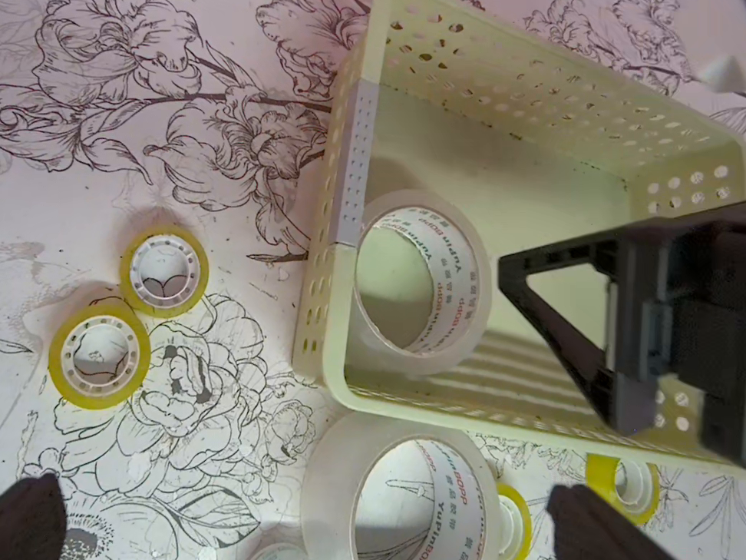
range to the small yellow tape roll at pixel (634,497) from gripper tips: 14.7 in
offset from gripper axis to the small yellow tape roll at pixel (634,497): 9.1 in to the right / 9.3 in down
